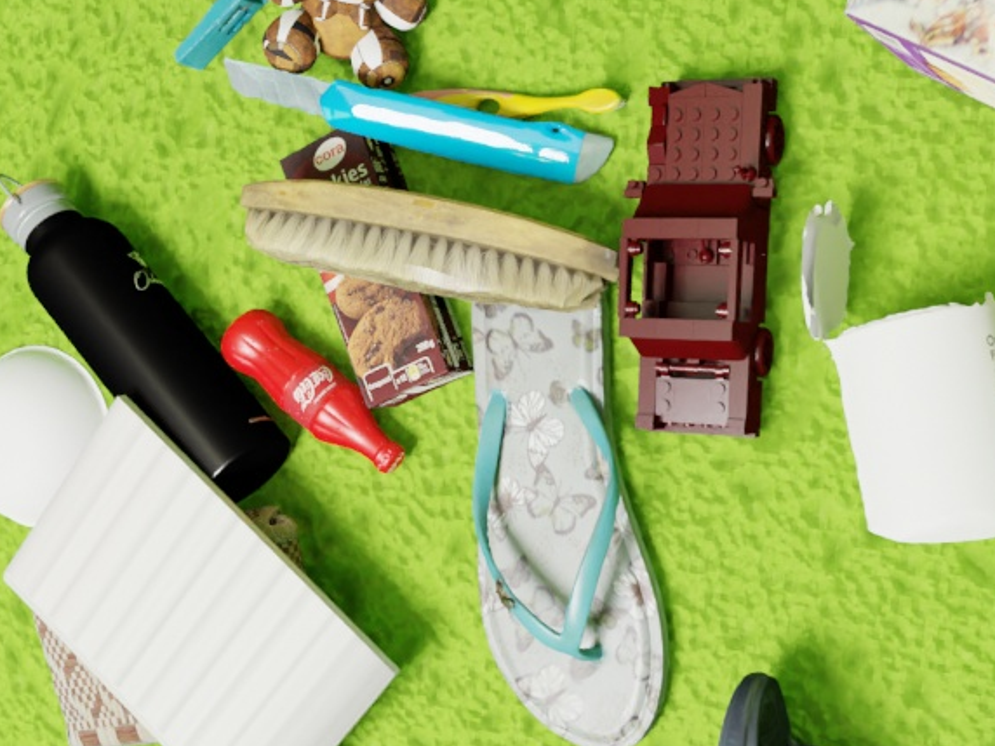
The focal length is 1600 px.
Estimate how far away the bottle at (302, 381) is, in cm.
86.0
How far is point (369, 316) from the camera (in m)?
0.83
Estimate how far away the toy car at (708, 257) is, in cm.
75.5
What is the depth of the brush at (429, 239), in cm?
78.4
